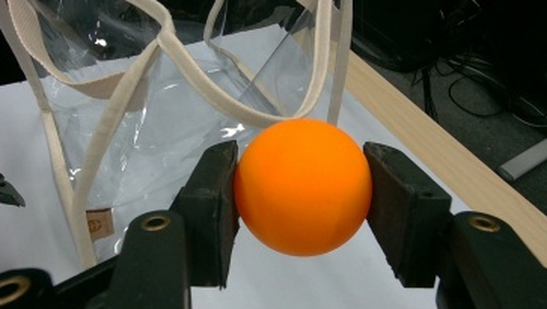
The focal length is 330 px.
[request] Is the orange ball farther from the camera than the surface at <416, 52>, or is it the other way around? (Use absent if it's out of view.)
[reply] surface at <416, 52>
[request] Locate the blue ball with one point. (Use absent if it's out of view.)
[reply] absent
[request] Tell me if the surface at <437, 172> is nearer to the camera than 300 mm. Return a boolean.
[reply] False
